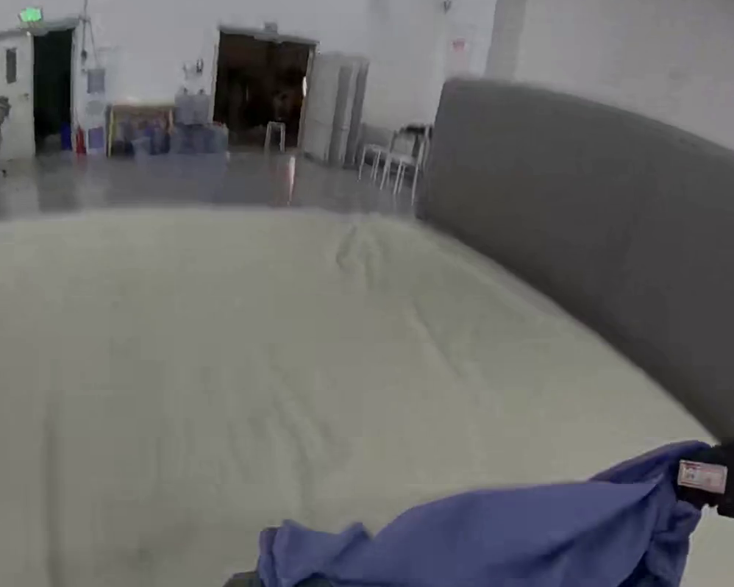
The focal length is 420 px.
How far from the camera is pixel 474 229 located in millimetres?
1231

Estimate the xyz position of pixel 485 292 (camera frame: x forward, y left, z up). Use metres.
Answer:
(0.926, -0.264, 0.010)

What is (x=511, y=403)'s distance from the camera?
551 mm

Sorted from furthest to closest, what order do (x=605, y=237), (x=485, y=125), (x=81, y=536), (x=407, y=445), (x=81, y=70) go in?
(x=81, y=70), (x=485, y=125), (x=605, y=237), (x=407, y=445), (x=81, y=536)

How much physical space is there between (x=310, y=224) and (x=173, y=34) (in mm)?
6264

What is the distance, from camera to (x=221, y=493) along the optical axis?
306 mm

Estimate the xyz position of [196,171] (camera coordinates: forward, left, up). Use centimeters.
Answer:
(468.3, 195.5, 154.5)

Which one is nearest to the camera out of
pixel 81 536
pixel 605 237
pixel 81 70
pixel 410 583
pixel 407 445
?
pixel 410 583

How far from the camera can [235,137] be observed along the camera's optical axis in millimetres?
6990

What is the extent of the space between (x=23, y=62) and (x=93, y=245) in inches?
254.23

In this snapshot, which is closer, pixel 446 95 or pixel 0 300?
pixel 0 300

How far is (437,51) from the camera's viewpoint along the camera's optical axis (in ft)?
25.36

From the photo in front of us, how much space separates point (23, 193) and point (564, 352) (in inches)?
176.33

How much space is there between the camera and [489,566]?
186 millimetres

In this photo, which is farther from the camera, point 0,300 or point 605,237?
point 605,237

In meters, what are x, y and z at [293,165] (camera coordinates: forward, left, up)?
(6.040, 0.997, 1.912)

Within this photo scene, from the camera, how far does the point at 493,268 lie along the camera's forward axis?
3.673ft

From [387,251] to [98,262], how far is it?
0.64m

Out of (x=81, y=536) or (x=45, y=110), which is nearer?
(x=81, y=536)

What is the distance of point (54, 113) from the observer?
494.3 cm

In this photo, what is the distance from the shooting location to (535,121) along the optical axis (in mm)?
1014

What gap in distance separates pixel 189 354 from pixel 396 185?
5577 mm

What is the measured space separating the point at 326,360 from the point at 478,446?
21.7cm
